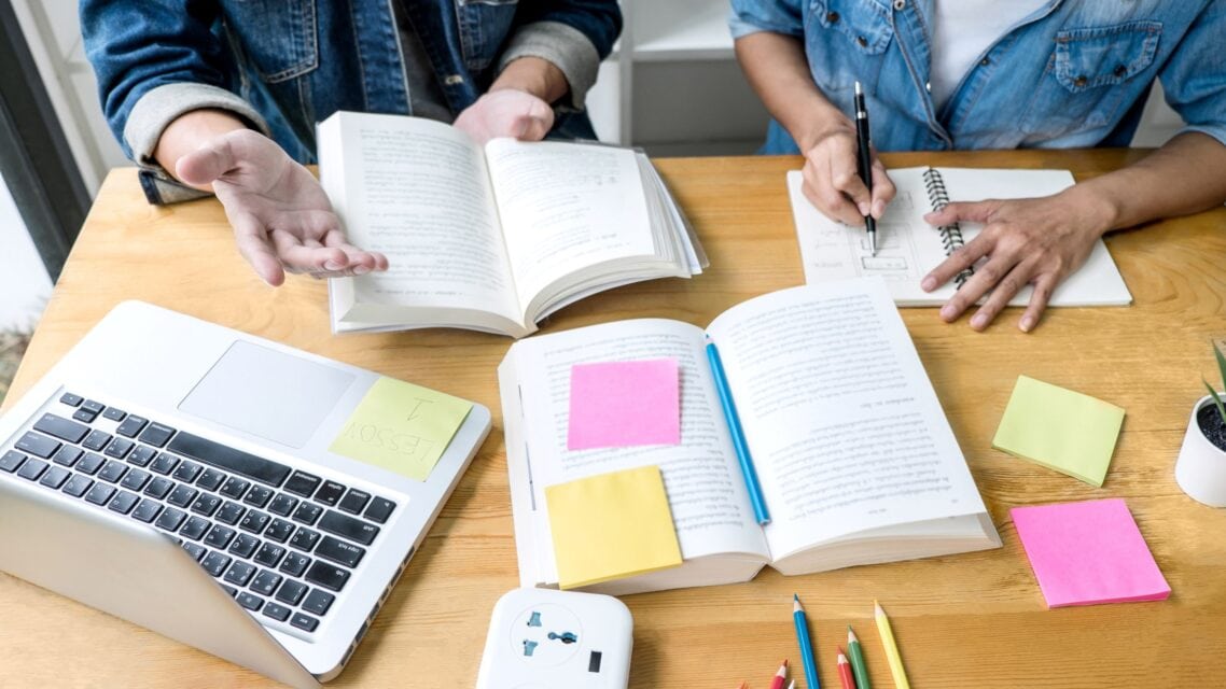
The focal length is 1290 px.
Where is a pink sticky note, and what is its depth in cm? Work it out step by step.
Position in the image: (1089, 553)
Edges: (1009, 512), (1170, 589)
Size in the image = √((1170 − 1009)² + (589 − 512)²) = 178 px
True size ≈ 11.0 cm
Distance from the camera = focal length × true size / size in the image = 1290 × 11.0 / 178 = 79.7 cm
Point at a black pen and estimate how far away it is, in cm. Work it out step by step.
Position in the image: (865, 162)
Edges: (858, 81), (874, 255)
Size in the image = √((874 − 858)² + (255 − 81)²) = 175 px
True size ≈ 13.7 cm
Distance from the camera = focal length × true size / size in the image = 1290 × 13.7 / 175 = 101.0 cm
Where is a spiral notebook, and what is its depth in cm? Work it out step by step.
Position in the image: (939, 241)
Edges: (797, 227), (1106, 249)
Size in the image = √((1106 − 797)² + (249 − 227)²) = 310 px
True size ≈ 23.9 cm
Distance from the camera = focal length × true size / size in the image = 1290 × 23.9 / 310 = 99.5 cm
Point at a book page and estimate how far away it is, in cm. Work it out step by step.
Position in the image: (840, 413)
Edges: (771, 293), (901, 521)
Size in the image = √((901 − 771)² + (521 − 293)²) = 262 px
True size ≈ 16.9 cm
Distance from the camera = focal length × true size / size in the image = 1290 × 16.9 / 262 = 83.2 cm
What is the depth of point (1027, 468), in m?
0.841
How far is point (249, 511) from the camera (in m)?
0.783
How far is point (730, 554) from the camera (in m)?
0.767
